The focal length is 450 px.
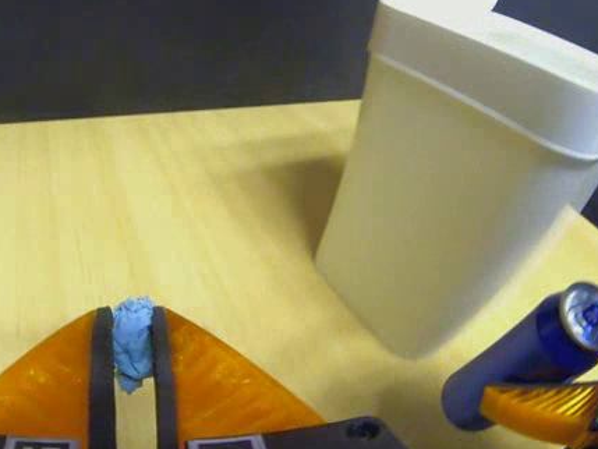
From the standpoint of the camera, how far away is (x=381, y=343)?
1.446ft

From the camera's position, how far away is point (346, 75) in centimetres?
71.1

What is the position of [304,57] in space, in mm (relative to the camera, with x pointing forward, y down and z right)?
(643, -281, 20)

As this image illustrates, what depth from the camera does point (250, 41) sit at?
1.883 ft

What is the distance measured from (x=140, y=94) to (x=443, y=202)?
0.433 m

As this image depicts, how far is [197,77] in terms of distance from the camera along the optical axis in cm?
57.7

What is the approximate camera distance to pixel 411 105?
1.074 ft

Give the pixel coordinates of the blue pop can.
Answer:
[533,347]

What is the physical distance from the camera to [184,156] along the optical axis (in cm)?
56.2

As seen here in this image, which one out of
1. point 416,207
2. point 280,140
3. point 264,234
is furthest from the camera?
point 280,140

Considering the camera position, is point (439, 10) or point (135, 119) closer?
point (439, 10)

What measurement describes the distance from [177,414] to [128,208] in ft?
1.372

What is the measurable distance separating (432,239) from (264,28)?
1.357ft

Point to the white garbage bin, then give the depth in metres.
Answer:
[462,173], 0.312 metres

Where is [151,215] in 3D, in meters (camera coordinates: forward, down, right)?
(0.475, -0.009, -0.162)

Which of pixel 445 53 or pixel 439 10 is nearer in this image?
pixel 445 53

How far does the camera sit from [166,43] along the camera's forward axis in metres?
0.513

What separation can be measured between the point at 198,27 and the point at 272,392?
54.4 centimetres

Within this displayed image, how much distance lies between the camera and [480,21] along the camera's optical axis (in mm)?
423
